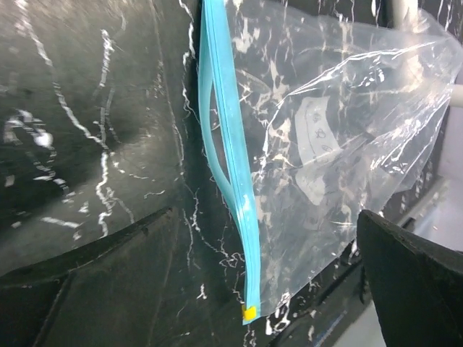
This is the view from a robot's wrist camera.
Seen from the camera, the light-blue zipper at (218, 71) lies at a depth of 7.2 inches.
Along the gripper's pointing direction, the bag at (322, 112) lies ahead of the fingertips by 6.3 inches.
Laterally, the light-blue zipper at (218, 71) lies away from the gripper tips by 1.1 inches left.
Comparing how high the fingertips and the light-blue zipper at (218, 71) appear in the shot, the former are lower.
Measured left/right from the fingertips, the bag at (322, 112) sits 2.1 inches right.
